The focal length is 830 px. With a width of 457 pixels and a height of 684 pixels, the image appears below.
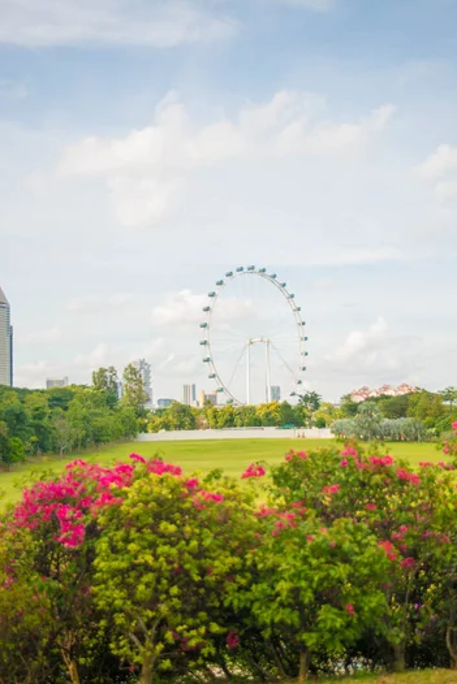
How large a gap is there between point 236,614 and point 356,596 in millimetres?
1909

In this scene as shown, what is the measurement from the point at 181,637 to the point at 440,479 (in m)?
4.72

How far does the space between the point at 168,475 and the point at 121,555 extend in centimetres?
127

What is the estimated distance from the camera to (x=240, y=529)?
1151 centimetres

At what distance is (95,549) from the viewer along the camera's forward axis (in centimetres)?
1155

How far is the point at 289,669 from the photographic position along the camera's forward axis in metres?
12.4

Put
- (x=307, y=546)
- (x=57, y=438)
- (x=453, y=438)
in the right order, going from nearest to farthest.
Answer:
1. (x=307, y=546)
2. (x=453, y=438)
3. (x=57, y=438)

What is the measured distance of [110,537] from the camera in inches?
444

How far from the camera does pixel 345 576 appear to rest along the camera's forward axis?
1049cm

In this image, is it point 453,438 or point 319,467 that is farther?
point 453,438

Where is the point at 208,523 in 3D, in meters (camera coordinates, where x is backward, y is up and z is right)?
(-11.44, -2.51, -0.27)

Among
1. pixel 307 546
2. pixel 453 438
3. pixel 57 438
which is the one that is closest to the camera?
pixel 307 546

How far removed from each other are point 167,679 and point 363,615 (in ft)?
10.7

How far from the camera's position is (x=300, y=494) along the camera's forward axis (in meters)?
12.2

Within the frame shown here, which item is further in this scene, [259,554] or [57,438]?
[57,438]

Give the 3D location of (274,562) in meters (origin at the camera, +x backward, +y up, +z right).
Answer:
(-10.76, -2.87, 0.59)

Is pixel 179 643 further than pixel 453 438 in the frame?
No

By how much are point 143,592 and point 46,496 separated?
2.23 metres

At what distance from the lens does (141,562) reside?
35.0 ft

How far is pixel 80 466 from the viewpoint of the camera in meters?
12.5

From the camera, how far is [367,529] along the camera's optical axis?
1127cm

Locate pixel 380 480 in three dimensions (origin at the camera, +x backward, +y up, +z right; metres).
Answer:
(-12.00, -2.01, 2.20)

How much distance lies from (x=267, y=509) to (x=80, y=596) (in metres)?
2.95
